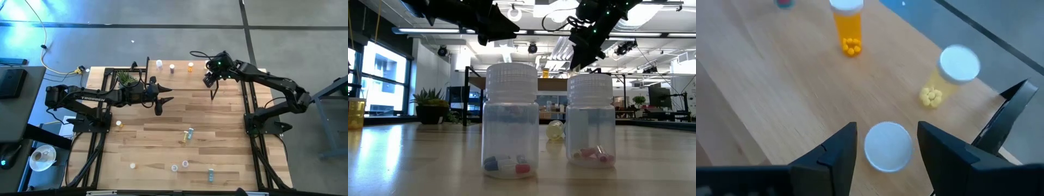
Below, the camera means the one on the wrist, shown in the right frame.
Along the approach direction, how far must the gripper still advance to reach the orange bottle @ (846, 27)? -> 7 centimetres
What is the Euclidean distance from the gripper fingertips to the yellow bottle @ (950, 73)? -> 5 centimetres
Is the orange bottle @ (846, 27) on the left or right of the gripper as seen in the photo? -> left
